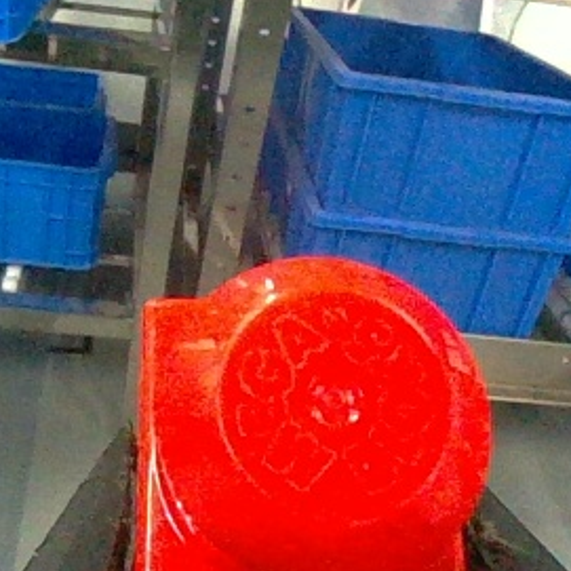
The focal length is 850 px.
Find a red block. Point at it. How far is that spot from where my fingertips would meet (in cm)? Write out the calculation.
Where the fingertips would meet: pixel (269, 456), depth ≈ 10.1 cm
Red block: pixel (312, 447), depth ≈ 6.8 cm
Ahead = object depth - fingertip depth = 6.8 - 10.1 = -3.3 cm
Right of the fingertips ≈ 0.1 cm
Down from the fingertips ≈ -0.8 cm
Straight-line distance = √(ahead² + right² + down²) = √((-3.3)² + 0.1² + (-0.8)²) = 3.4 cm
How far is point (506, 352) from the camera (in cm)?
112.9
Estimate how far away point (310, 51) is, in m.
1.12
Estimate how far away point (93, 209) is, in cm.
125.3
